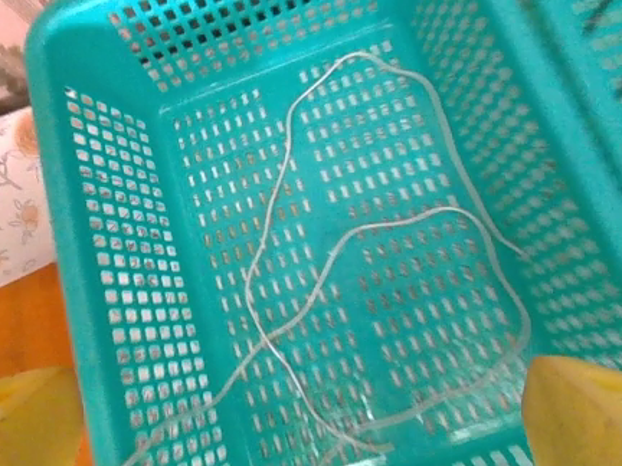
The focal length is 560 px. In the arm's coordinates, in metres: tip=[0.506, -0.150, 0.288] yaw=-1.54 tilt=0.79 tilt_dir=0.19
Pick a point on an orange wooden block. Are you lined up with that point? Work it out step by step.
Orange wooden block: at (12, 331)
Going straight down, the gripper lands at: (372, 378)
Error right in the image ≈ -0.237 m
Error up in the image ≈ 0.032 m
Image right, in the arm's axes = (cos(yaw), sin(yaw)) = (cos(-1.54), sin(-1.54)) = (0.031, -1.000)
Image up, in the arm's axes = (-sin(yaw), cos(yaw)) = (1.000, 0.031)
Move = error right · image right + error up · image up = -0.237 · (0.031, -1.000) + 0.032 · (1.000, 0.031) = (0.025, 0.238) m
Goal = tip + move = (0.506, -0.150) + (0.025, 0.238) = (0.531, 0.088) m
Length of the move = √(0.025² + 0.238²) = 0.239 m
Lined up (within 0.02 m)? 0.239 ≥ 0.02, so no
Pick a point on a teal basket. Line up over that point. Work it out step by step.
Teal basket: at (167, 68)
Going straight down, the gripper lands at: (372, 378)
Error right in the image ≈ -0.127 m
Error up in the image ≈ 0.207 m
Image right, in the arm's axes = (cos(yaw), sin(yaw)) = (cos(-1.54), sin(-1.54)) = (0.031, -1.000)
Image up, in the arm's axes = (-sin(yaw), cos(yaw)) = (1.000, 0.031)
Move = error right · image right + error up · image up = -0.127 · (0.031, -1.000) + 0.207 · (1.000, 0.031) = (0.203, 0.133) m
Goal = tip + move = (0.506, -0.150) + (0.203, 0.133) = (0.709, -0.017) m
Length of the move = √(0.203² + 0.133²) = 0.243 m
Lined up already (within 0.02 m)? 0.243 ≥ 0.02, so no
